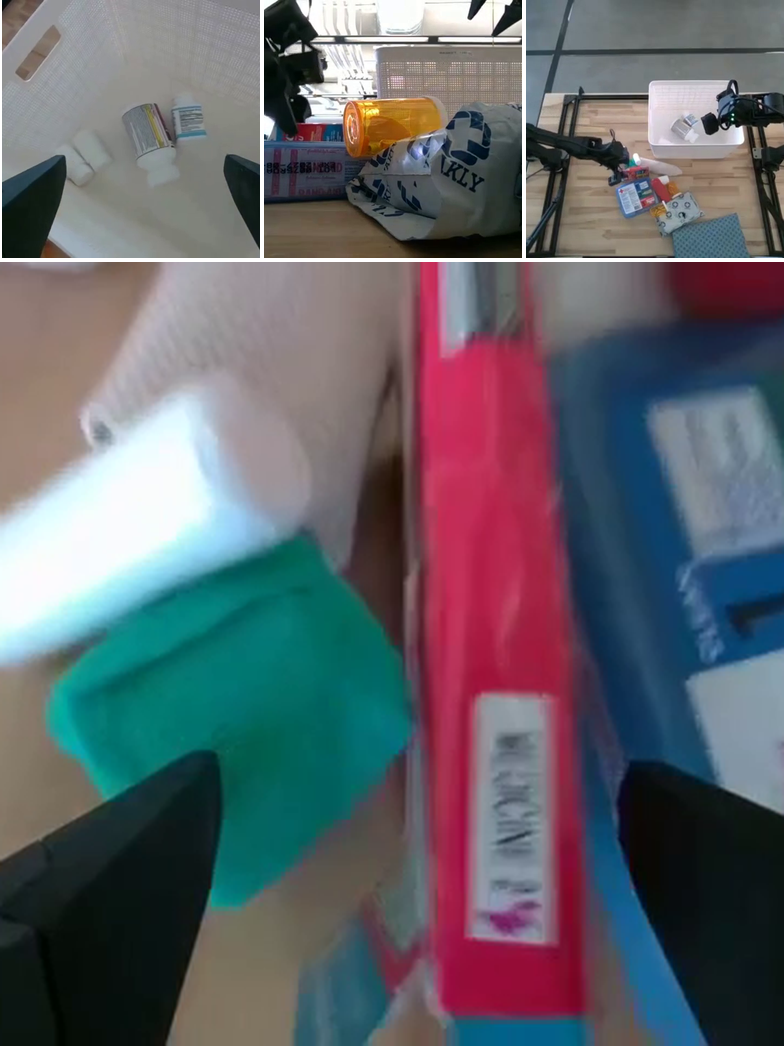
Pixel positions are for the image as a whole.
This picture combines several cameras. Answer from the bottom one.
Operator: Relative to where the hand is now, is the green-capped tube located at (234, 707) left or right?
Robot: left
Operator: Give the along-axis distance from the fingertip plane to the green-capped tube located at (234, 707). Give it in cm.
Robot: 0.7
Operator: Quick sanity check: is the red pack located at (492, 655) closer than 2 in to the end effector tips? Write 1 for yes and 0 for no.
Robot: 1
